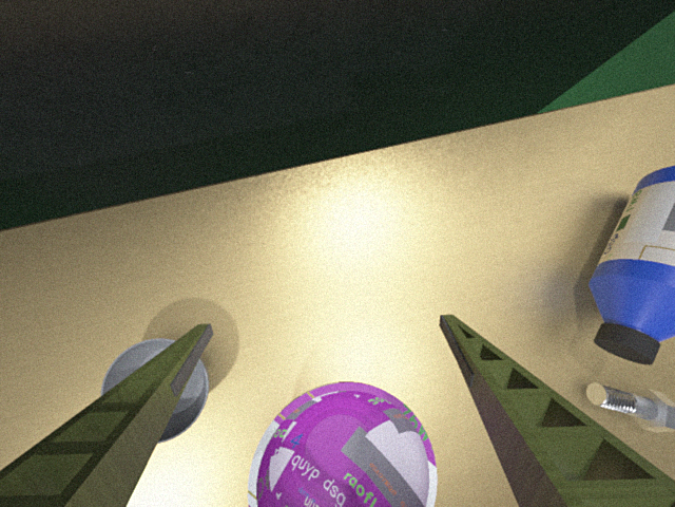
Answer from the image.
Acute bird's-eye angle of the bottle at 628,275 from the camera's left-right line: 57 degrees
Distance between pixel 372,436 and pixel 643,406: 7.6 in
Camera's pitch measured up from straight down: 9 degrees
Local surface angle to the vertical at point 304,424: 52 degrees
